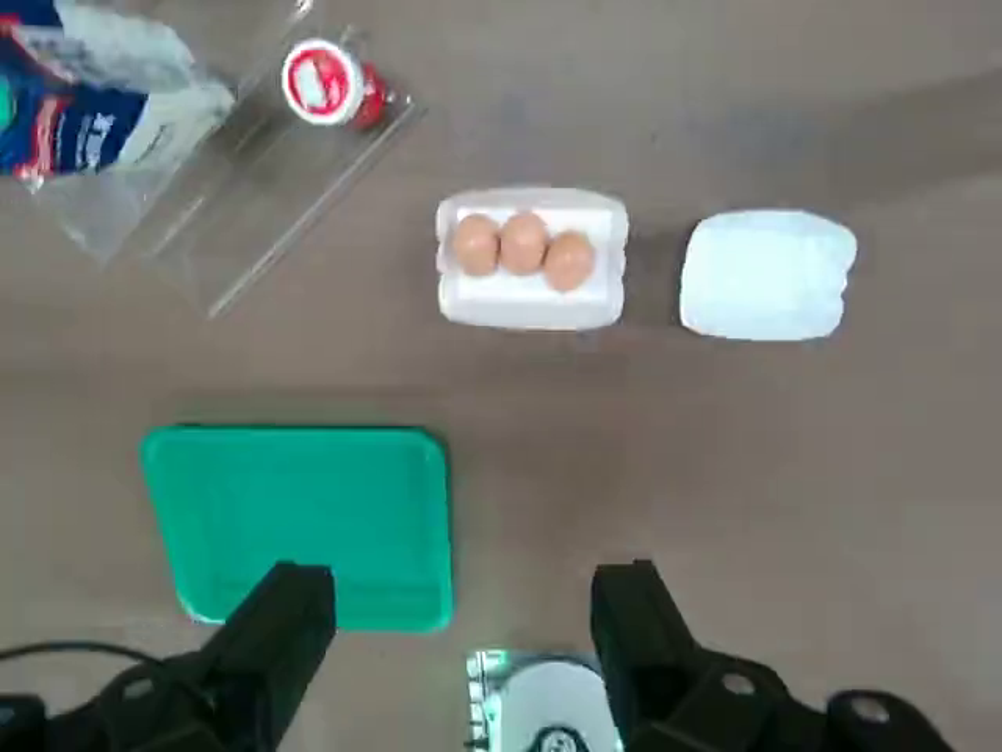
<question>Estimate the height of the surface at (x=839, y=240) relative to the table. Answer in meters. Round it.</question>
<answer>Around 0.03 metres.</answer>
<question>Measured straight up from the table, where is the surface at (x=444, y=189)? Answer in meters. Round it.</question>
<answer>Around 0.00 metres.</answer>
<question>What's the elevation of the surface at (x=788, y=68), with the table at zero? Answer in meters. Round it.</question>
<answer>Around 0.00 metres.</answer>
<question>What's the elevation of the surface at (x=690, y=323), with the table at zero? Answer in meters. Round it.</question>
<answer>Around 0.03 metres.</answer>
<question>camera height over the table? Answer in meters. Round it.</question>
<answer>Around 0.58 metres.</answer>
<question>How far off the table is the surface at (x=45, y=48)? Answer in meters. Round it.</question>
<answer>Around 0.22 metres.</answer>
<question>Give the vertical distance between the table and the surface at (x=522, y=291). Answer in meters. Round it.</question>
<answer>Around 0.02 metres.</answer>
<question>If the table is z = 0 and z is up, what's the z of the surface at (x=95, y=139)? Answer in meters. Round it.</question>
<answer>Around 0.21 metres.</answer>
